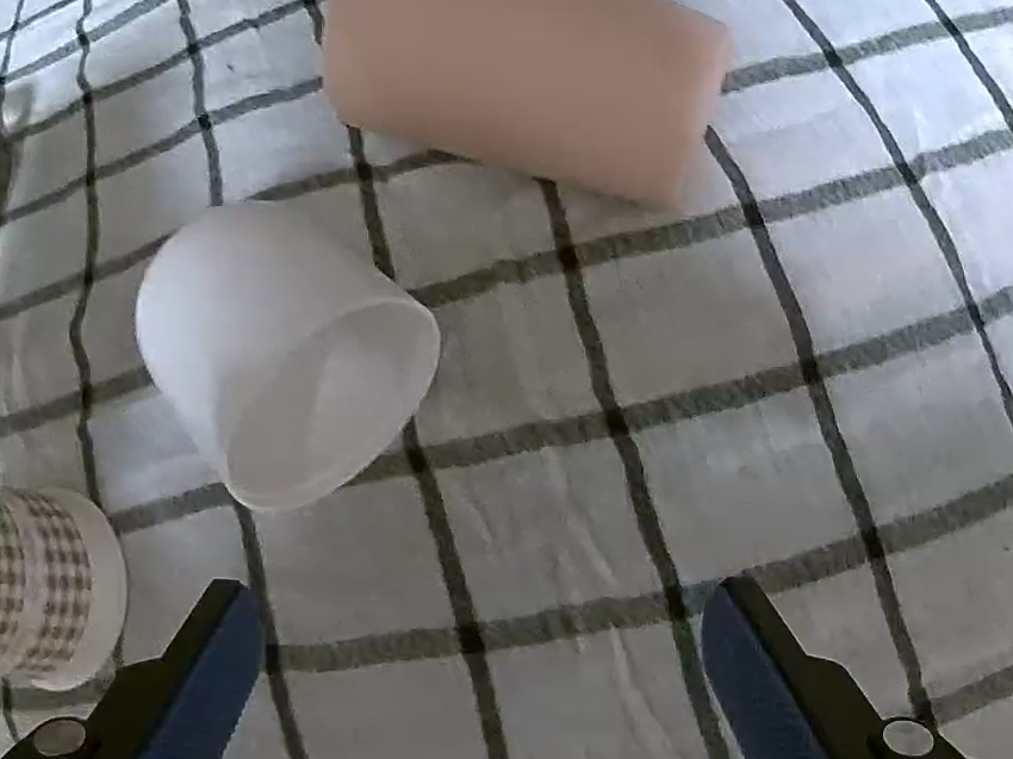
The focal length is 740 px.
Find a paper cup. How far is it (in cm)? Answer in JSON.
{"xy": [286, 354], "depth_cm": 15.3}
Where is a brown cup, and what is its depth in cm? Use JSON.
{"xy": [504, 53], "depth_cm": 17.7}
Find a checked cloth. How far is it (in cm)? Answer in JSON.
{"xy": [961, 354], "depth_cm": 18.2}
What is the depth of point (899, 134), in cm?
20.5
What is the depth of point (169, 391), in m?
0.179
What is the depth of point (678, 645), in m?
0.179
